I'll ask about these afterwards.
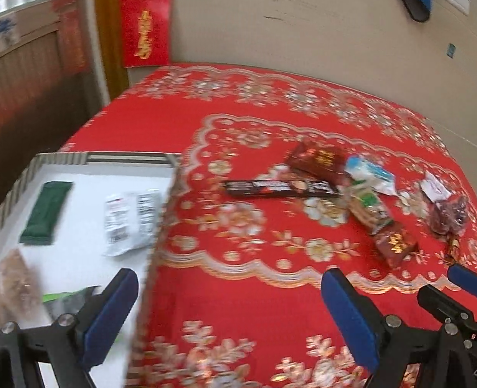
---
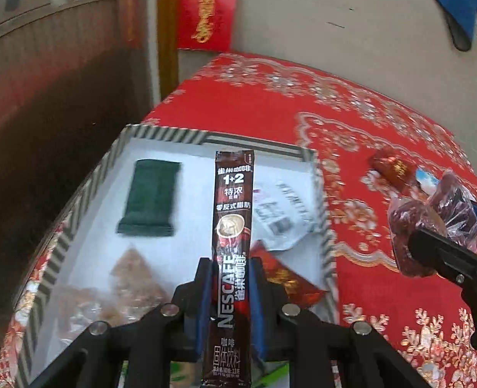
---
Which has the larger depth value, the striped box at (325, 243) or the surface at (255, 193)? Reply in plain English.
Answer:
The surface at (255, 193) is the more distant one.
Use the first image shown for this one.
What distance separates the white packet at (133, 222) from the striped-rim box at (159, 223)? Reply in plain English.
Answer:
34 millimetres or so.
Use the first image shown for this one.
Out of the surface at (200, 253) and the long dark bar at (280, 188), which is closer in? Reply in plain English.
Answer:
The surface at (200, 253) is the nearer one.
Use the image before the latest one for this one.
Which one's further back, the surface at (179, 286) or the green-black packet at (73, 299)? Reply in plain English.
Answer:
My answer is the surface at (179, 286).
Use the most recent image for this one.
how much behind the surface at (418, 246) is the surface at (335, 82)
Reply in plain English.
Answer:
Just about 450 millimetres.
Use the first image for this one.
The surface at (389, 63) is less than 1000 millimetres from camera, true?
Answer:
yes
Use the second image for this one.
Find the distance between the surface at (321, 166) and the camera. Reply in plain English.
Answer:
That's 299 millimetres.
